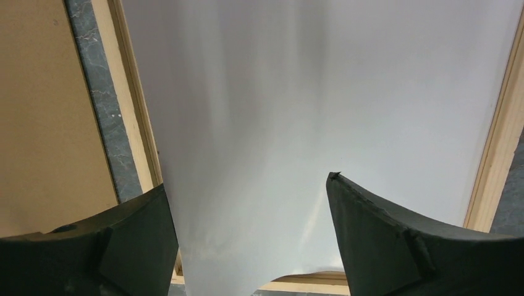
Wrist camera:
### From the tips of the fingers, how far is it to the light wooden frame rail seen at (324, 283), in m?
approx 0.215 m

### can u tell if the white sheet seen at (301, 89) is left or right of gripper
The white sheet seen at (301, 89)? right.

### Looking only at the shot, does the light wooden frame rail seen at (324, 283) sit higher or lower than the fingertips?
The light wooden frame rail seen at (324, 283) is lower in the shot.

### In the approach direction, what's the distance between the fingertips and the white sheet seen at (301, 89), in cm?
That'd be 10.9 cm.

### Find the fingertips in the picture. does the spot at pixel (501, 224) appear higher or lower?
In the picture, the spot at pixel (501, 224) appears lower than the fingertips.

